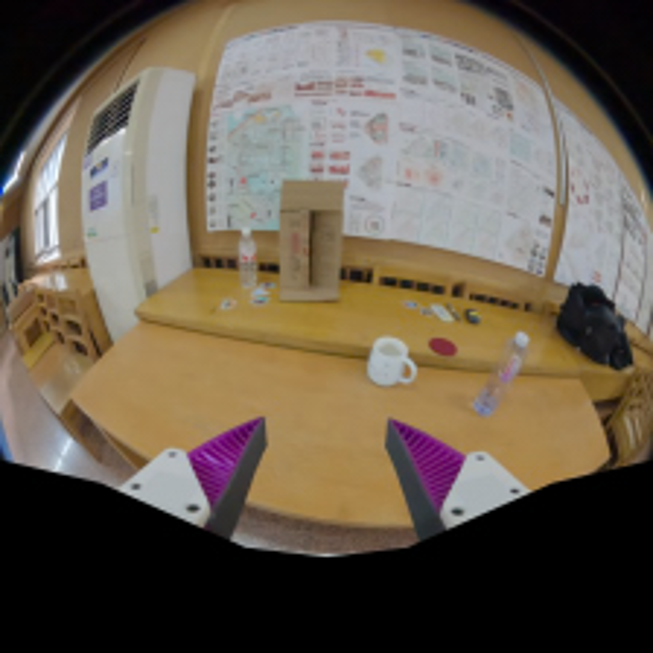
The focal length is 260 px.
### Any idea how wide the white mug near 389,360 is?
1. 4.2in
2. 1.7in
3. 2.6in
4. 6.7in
1. 4.2in

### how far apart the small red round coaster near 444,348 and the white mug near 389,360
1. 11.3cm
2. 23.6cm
2. 23.6cm

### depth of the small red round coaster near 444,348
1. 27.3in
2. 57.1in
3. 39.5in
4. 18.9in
1. 27.3in

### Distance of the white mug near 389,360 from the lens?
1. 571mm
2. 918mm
1. 571mm

